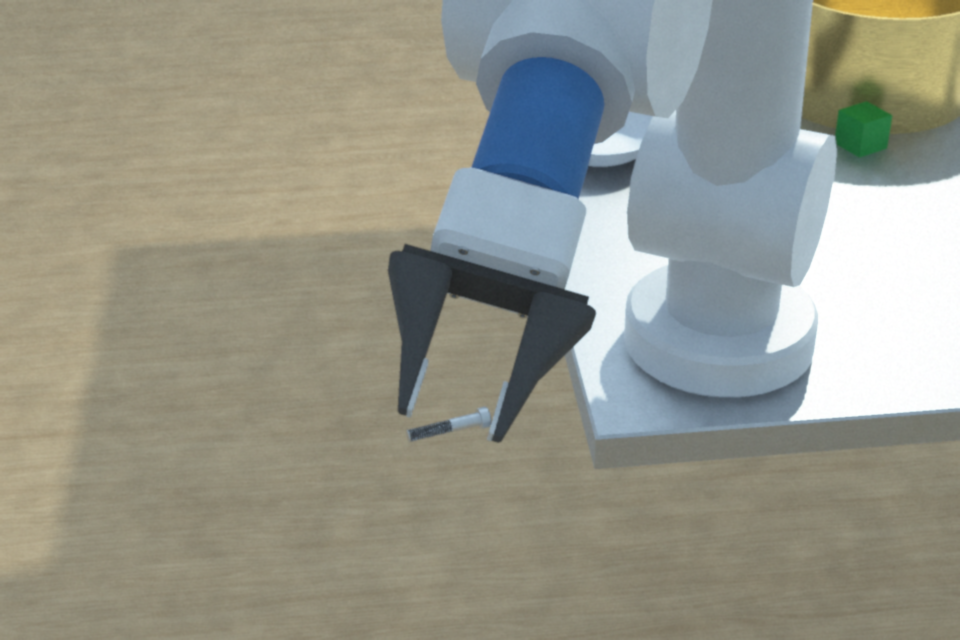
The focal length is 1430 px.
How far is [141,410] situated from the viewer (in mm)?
2177

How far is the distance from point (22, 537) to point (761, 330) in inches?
50.16

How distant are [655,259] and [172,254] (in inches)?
61.14

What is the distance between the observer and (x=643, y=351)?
1025 millimetres

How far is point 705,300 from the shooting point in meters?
1.000

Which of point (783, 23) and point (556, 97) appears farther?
point (783, 23)

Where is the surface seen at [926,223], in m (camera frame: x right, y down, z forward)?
(0.377, -0.081, 1.207)

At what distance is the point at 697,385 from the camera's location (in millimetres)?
1006

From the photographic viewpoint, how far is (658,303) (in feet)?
3.441

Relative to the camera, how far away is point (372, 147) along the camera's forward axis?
2.886m

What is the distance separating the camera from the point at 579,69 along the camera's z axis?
0.714 metres

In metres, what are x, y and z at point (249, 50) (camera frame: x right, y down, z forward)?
(-0.532, -0.621, 3.298)

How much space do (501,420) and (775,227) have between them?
1.236ft

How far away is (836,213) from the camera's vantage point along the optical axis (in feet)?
4.012

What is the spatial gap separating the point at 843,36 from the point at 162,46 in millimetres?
2318

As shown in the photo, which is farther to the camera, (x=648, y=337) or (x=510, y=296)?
(x=648, y=337)

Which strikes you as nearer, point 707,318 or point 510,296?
point 510,296

